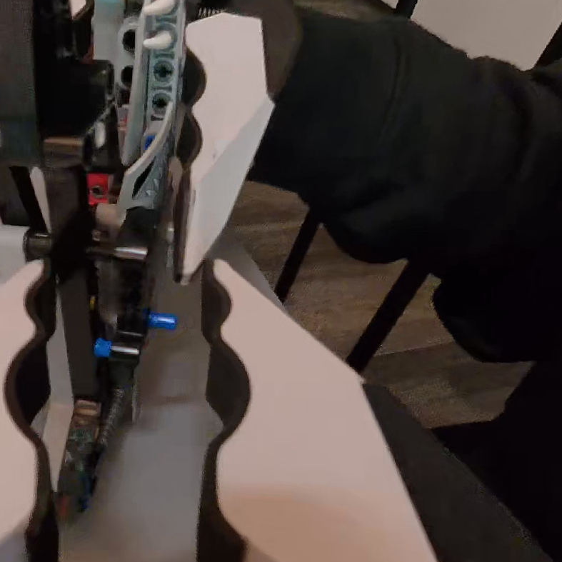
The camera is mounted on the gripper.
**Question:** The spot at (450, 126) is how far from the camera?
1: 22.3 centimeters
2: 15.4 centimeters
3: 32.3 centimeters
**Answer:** 3

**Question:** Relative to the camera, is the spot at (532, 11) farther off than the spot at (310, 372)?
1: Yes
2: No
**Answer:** 1

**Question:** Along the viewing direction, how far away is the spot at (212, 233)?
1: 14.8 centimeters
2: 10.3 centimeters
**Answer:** 1

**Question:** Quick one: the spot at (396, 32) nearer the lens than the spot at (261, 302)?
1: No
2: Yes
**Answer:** 1

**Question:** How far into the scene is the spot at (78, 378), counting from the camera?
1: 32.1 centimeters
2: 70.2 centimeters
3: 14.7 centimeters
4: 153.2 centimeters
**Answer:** 3

